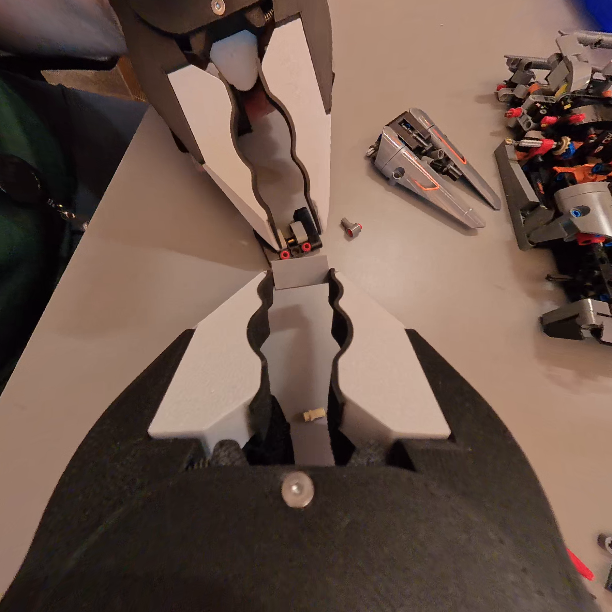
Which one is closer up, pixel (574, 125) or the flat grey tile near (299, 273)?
The flat grey tile near (299, 273).
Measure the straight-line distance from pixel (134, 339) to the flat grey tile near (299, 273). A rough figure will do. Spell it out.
Eleven centimetres.
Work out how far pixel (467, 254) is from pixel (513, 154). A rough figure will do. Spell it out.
Ten centimetres.
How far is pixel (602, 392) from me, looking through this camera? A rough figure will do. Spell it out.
Eighteen centimetres.
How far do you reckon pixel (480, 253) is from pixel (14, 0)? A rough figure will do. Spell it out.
Forty centimetres.
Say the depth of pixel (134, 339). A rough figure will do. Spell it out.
Seventeen centimetres.
